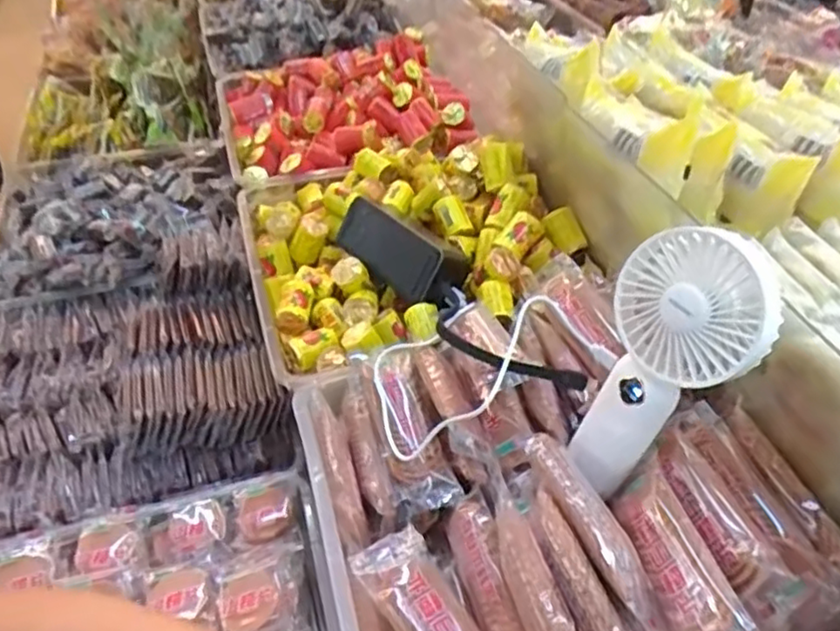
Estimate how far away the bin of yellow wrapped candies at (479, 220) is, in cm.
61.9
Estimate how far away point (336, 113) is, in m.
0.786
